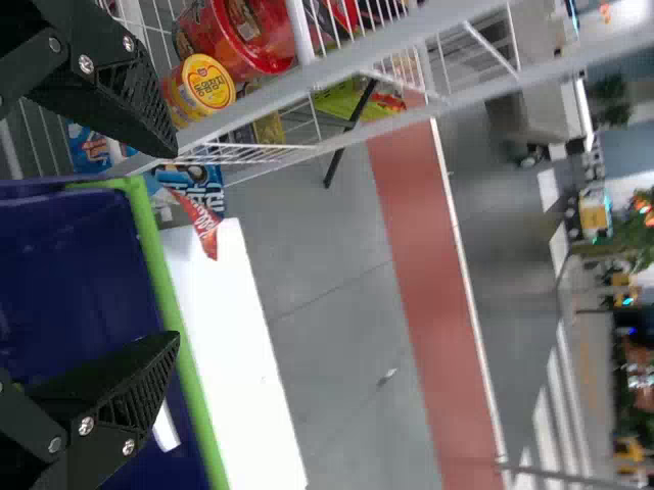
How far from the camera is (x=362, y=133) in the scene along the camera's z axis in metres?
0.547

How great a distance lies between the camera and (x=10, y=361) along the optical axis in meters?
0.461

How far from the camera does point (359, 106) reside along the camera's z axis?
1215mm

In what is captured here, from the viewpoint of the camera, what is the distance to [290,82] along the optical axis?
0.343m
